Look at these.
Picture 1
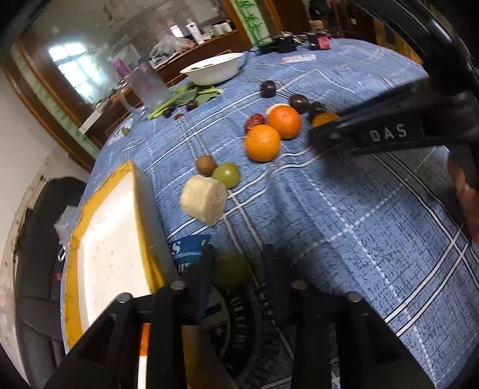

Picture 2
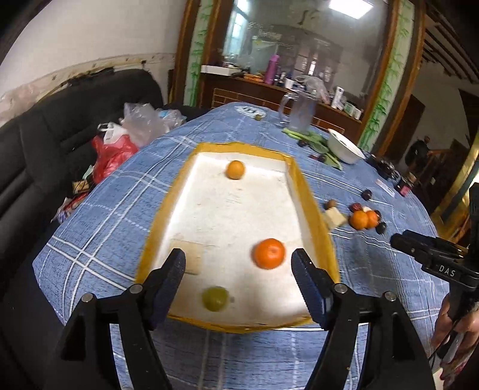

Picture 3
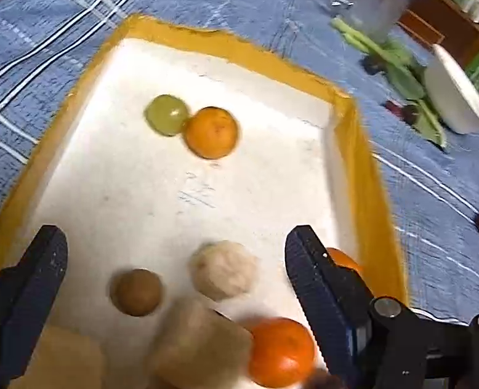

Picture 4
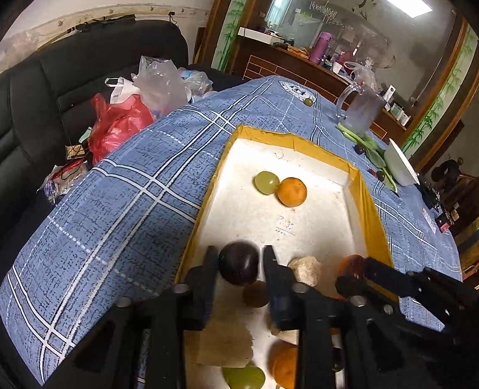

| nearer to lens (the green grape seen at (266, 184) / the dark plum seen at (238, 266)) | The dark plum |
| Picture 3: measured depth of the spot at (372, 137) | 35 cm |
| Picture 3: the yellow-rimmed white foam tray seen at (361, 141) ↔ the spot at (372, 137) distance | 10 cm |
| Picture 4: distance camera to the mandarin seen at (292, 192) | 19 cm |
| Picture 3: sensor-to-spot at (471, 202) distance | 39 cm |
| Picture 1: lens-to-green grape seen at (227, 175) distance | 16 cm |
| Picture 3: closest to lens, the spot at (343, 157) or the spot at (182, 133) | The spot at (182, 133) |
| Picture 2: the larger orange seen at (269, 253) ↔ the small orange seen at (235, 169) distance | 16 cm |
